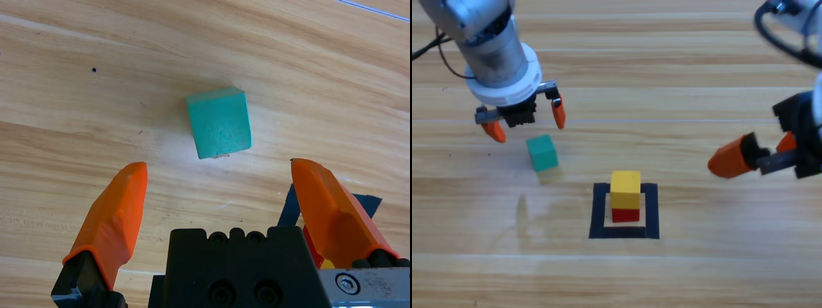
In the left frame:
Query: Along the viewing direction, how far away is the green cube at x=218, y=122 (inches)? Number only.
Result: 6.9
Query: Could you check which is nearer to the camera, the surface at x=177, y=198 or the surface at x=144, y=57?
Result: surface at x=144, y=57
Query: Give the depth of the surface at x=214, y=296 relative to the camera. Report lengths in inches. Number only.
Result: 2.5
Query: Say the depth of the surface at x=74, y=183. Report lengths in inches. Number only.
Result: 8.8
